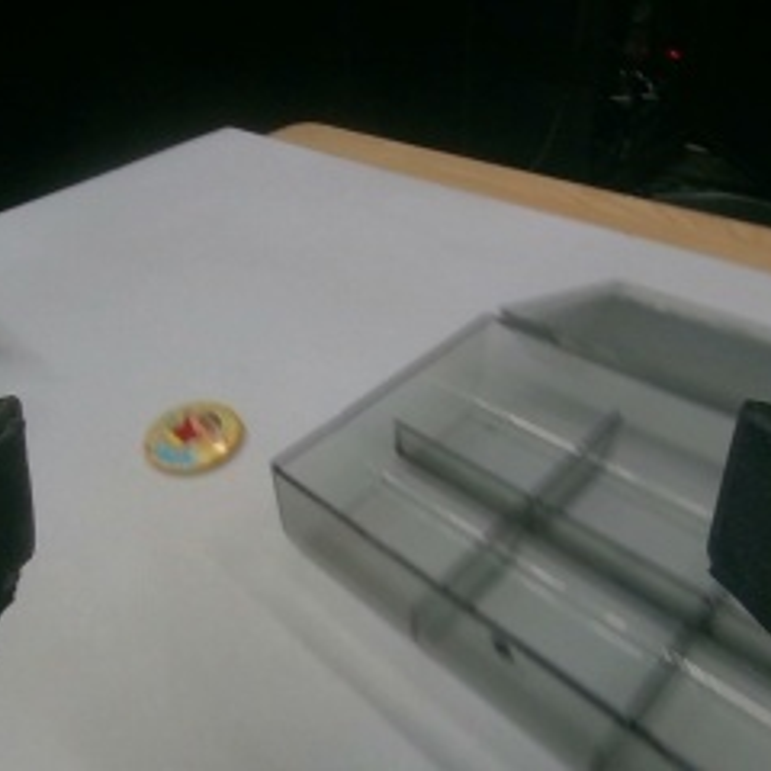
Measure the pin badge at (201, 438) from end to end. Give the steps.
Real size ≈ 4.5 cm
Opposite edges: (146, 438), (242, 438)
Size in the image = 242 - 146 = 96 px
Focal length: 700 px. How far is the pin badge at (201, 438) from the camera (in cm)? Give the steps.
Depth = focal length × real size / size in the image = 700 × 4.5 / 96 = 32.8 cm
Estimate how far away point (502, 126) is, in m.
1.588
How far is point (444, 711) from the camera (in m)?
0.207
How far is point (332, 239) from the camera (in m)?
0.460
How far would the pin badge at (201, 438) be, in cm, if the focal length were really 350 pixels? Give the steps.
Depth = focal length × real size / size in the image = 350 × 4.5 / 96 = 16.4 cm
